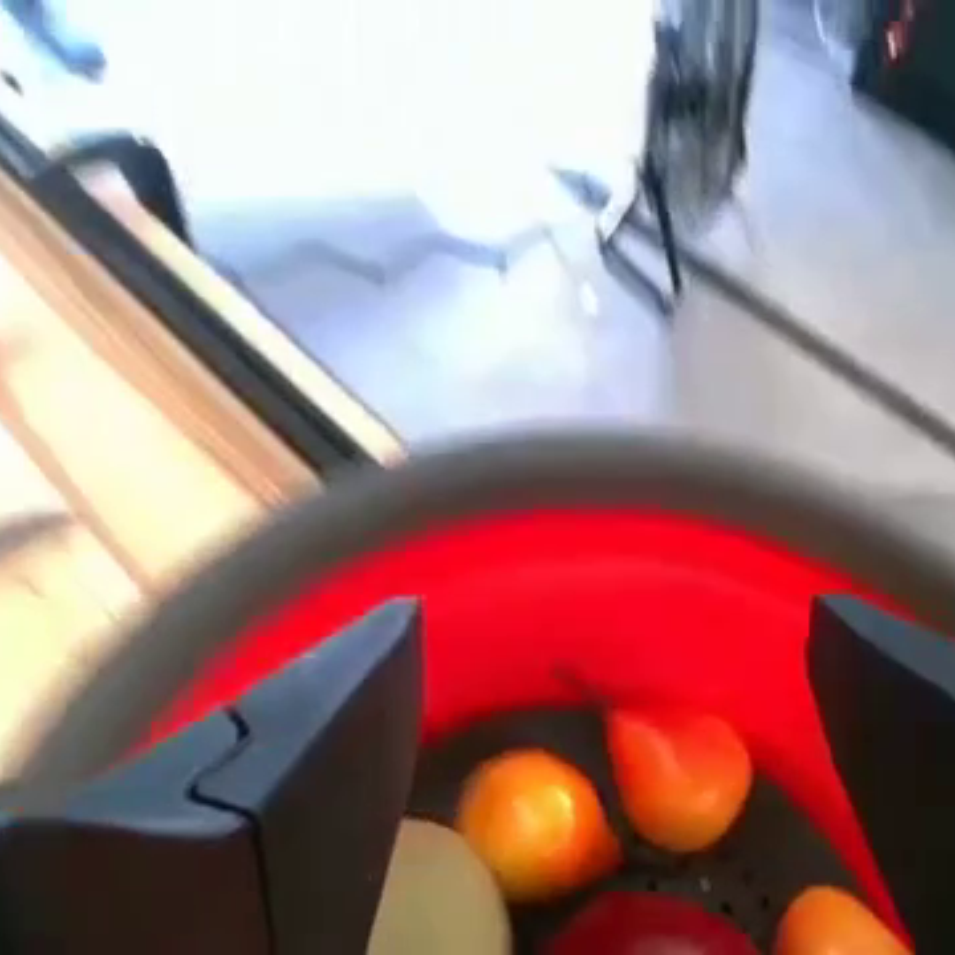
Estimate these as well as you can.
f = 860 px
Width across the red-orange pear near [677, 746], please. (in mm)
29mm
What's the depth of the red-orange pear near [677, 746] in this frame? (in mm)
188mm
